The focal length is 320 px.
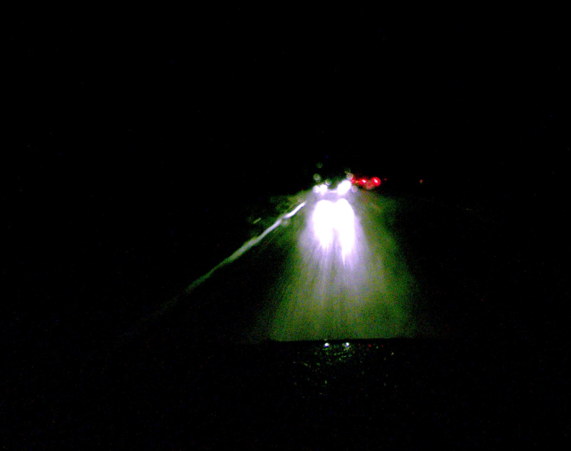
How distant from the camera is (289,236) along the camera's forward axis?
9.53m

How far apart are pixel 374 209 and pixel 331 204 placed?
13.2 ft

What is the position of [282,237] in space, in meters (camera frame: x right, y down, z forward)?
(-0.04, 0.34, 9.54)

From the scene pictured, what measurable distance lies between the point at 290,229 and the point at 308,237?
1.62 meters

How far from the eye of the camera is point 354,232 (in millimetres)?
9403

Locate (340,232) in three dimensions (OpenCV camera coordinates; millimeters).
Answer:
(1659, 229, 9551)

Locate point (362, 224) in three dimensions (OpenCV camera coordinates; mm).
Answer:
(2641, -1, 10834)

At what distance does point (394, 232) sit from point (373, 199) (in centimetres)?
1295

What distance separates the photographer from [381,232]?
9094mm

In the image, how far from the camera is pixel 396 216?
40.6 ft

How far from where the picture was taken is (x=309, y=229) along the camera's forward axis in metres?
10.5

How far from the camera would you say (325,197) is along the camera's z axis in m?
24.5

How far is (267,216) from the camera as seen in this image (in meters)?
12.6

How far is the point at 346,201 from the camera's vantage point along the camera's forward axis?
20.6 m

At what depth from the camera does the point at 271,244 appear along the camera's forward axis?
28.3 ft

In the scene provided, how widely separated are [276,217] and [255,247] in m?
4.62
